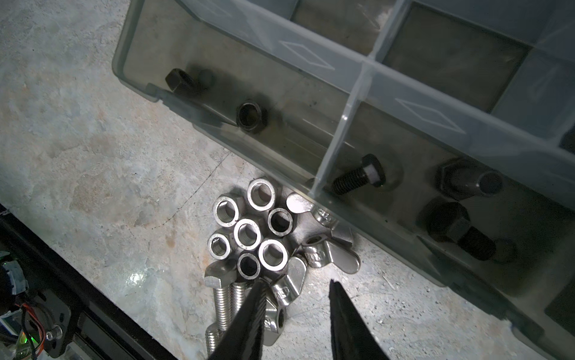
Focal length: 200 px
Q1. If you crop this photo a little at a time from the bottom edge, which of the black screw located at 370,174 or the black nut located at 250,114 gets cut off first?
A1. the black screw

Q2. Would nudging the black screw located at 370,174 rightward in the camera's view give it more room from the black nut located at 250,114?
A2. yes

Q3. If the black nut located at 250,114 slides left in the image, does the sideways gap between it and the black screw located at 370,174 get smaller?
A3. no

